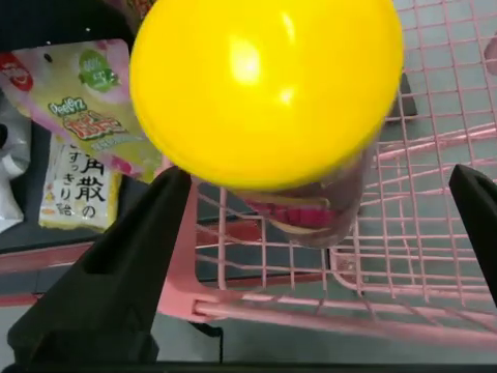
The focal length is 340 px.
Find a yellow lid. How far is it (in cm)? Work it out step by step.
Location: (262, 88)
Opposite edges: (132, 95), (396, 95)
Apparent size = 396 - 132 = 264 px
True size ≈ 6.5 cm
Distance from the camera = focal length * true size / apparent size = 340 * 6.5 / 264 = 8.4 cm
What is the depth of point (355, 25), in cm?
7.8
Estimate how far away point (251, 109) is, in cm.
7.7
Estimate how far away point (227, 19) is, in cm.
7.9
